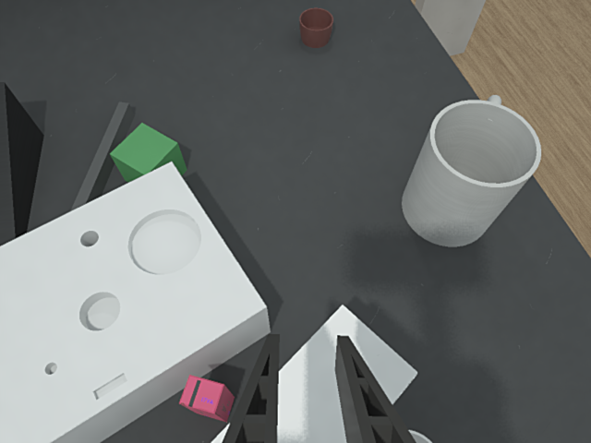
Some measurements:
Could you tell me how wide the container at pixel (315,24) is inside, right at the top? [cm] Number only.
3.3
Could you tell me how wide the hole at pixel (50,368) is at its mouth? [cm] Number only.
0.7
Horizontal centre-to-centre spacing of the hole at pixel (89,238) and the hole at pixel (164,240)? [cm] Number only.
5.1
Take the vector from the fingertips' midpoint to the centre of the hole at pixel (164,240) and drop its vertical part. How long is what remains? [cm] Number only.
13.6
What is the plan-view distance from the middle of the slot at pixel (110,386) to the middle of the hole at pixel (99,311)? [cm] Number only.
4.7
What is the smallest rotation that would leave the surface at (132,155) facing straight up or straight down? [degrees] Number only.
0
